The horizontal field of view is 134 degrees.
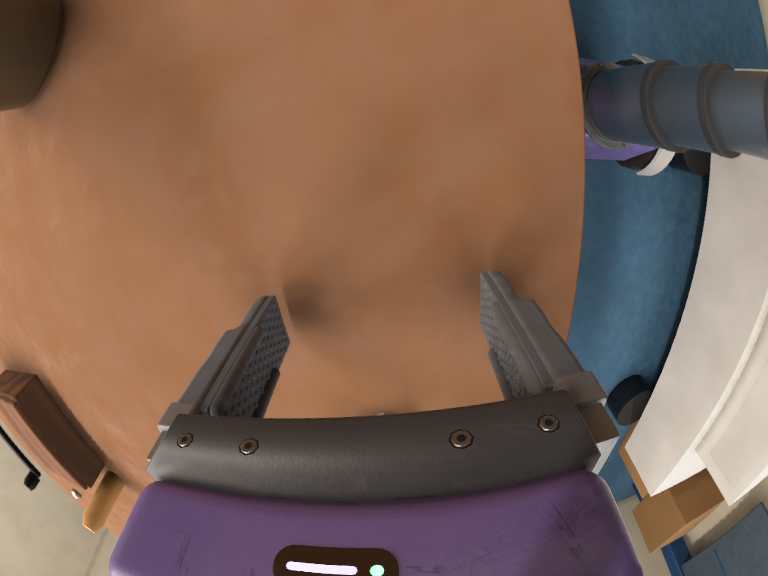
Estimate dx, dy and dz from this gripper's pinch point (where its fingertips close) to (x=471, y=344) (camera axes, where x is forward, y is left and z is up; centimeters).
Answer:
(2.2, -5.0, -2.1)

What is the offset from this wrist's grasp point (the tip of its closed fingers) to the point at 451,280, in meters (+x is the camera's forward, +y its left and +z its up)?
(0.005, -0.035, 0.014)

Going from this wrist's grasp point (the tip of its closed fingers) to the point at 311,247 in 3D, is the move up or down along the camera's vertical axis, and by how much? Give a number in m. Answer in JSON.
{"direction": "up", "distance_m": 0.029}

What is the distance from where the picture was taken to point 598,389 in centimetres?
6.9

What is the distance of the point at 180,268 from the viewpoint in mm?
157

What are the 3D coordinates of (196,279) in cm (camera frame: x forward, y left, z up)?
(16.0, 10.2, 0.5)

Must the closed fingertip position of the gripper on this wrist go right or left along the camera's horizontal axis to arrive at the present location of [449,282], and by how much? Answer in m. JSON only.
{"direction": "right", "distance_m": 0.034}

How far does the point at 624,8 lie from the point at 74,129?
4.768ft

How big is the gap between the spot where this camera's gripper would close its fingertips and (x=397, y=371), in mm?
49

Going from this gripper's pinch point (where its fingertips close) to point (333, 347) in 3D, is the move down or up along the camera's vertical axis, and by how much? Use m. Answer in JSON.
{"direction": "down", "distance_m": 0.022}

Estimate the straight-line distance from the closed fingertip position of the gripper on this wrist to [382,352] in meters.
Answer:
0.035

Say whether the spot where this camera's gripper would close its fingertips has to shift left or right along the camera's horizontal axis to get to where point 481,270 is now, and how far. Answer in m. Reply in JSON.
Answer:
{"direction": "right", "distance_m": 0.050}

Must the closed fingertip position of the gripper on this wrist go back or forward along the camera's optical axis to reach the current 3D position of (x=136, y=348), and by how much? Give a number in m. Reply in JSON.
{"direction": "forward", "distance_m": 0.031}

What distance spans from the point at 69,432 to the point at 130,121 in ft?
1.276

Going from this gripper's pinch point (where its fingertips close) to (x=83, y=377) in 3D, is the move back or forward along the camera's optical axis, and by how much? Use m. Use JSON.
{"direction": "forward", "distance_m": 0.053}

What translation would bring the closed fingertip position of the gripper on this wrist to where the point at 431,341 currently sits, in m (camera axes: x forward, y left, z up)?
(0.021, -0.028, -0.018)

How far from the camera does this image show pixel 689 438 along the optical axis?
0.852m

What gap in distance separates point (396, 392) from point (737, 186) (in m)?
1.281

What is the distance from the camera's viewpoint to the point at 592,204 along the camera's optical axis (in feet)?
3.191

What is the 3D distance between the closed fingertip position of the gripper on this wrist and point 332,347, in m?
0.042
